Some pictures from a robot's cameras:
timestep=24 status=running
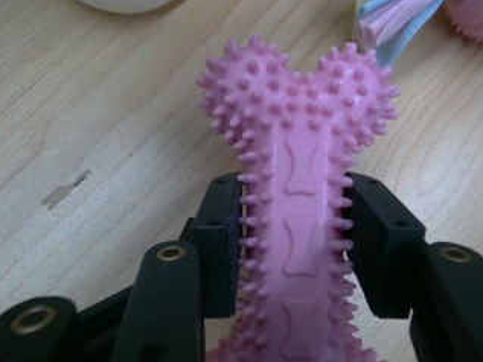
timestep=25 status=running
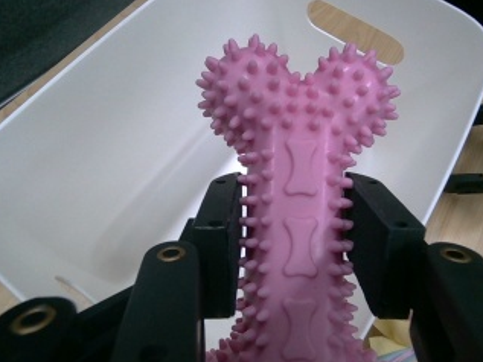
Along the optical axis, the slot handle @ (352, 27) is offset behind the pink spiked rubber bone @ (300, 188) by 29 centimetres.
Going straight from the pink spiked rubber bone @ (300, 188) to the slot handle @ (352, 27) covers 36 centimetres.
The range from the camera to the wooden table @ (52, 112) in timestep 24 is 13 centimetres.
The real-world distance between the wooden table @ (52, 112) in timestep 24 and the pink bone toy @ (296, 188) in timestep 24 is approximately 10 centimetres.
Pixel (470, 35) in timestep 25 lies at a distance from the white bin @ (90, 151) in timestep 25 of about 25 centimetres.
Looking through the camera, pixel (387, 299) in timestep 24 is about 7 centimetres away.
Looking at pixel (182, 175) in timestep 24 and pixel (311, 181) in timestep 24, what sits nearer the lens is pixel (311, 181) in timestep 24.
